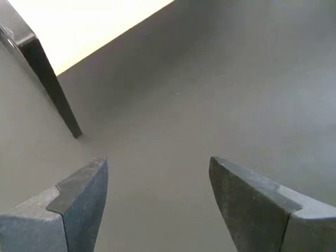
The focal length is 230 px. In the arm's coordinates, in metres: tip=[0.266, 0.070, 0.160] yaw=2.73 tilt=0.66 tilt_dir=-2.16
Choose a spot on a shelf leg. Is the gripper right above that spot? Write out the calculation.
Shelf leg: pixel (51, 91)
Going straight down, the gripper lands at: (127, 186)
Gap right in the image ≈ -0.066 m
Gap up in the image ≈ 0.058 m
Image right, in the arm's axes = (cos(yaw), sin(yaw)) = (cos(2.73), sin(2.73)) = (-0.916, 0.400)
Image up, in the arm's axes = (-sin(yaw), cos(yaw)) = (-0.400, -0.916)
Move = gap right × image right + gap up × image up = -0.066 × (-0.916, 0.400) + 0.058 × (-0.400, -0.916) = (0.037, -0.080) m
Goal = tip + move = (0.266, 0.070) + (0.037, -0.080) = (0.303, -0.010) m
Length of the move = √(0.037² + (-0.080)²) = 0.088 m
Lined up (within 0.02 m)? 0.088 ≥ 0.02, so no
